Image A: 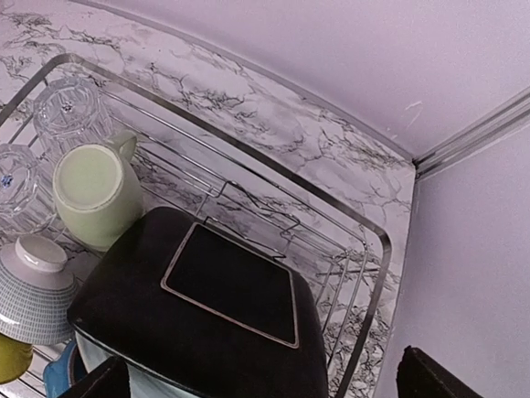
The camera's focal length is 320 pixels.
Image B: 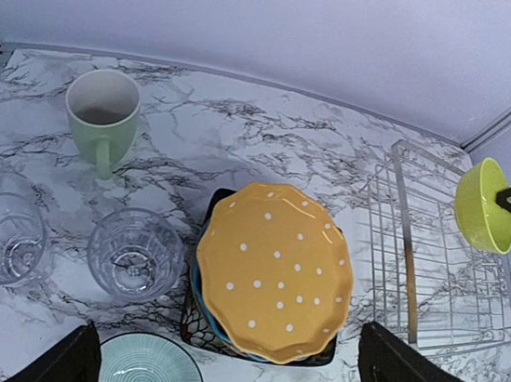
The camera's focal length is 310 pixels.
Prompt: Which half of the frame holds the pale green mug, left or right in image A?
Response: left

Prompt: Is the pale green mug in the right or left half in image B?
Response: left

